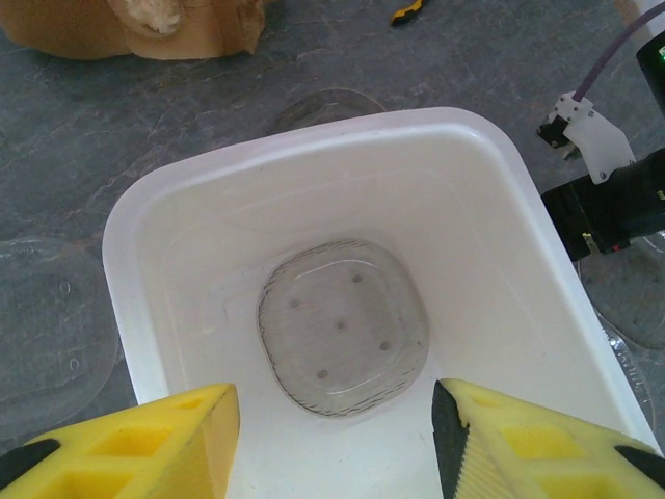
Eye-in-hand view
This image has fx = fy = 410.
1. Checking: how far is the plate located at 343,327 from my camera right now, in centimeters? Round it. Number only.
36
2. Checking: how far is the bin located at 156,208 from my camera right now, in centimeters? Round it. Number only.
19
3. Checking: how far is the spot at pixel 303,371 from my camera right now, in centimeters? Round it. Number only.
35
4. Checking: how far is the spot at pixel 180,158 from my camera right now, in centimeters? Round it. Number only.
38
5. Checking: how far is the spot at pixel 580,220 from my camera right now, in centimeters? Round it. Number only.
32
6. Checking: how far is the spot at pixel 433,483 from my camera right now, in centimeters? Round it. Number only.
35
